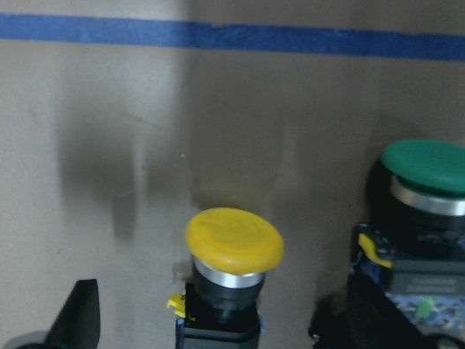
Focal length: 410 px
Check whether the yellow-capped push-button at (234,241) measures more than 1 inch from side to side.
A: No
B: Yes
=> B
